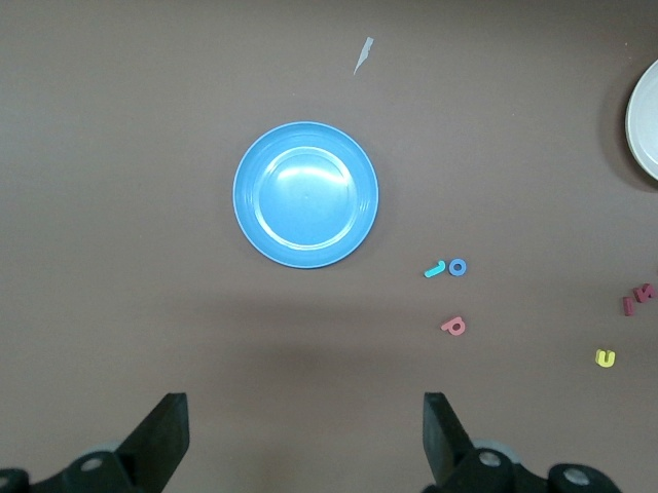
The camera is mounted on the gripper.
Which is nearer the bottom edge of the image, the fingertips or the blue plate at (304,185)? The fingertips
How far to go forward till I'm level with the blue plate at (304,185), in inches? 15.9
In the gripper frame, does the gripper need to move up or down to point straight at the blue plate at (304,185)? up
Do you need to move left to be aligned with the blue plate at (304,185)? Yes
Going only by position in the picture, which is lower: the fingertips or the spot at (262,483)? The spot at (262,483)
